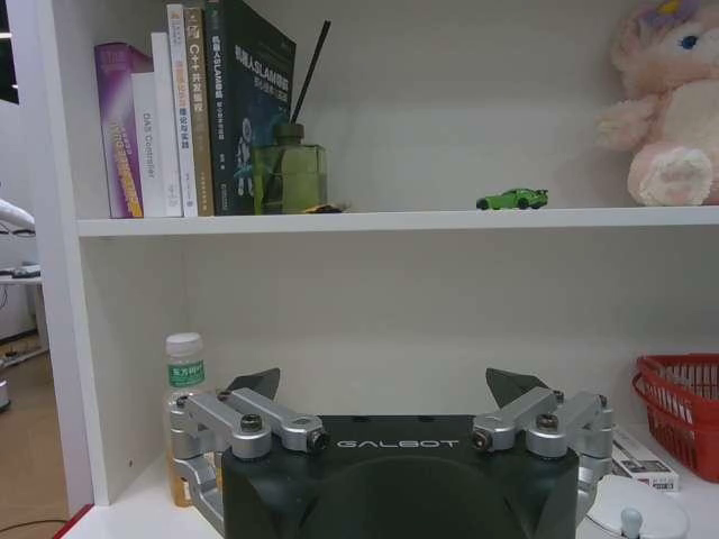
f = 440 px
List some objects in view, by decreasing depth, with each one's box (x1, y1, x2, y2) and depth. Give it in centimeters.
- green glass bottle: [253, 124, 327, 214]; 56.8 cm
- white box: [612, 426, 680, 492]; 56.7 cm
- red plastic basket: [632, 354, 719, 482]; 55.5 cm
- dark blue book: [206, 0, 295, 216]; 55.3 cm
- pink plush toy: [598, 0, 719, 205]; 54.6 cm
- white book: [152, 33, 183, 217]; 51.7 cm
- white round lid: [165, 332, 203, 357]; 51.4 cm
- white book: [131, 73, 165, 218]; 51.2 cm
- purple book: [95, 43, 153, 218]; 51.1 cm
- white book: [167, 3, 198, 217]; 50.7 cm
- green toy car: [476, 189, 548, 210]; 49.3 cm
- brown book: [184, 8, 215, 217]; 49.1 cm
- white round lid: [588, 475, 690, 539]; 35.3 cm

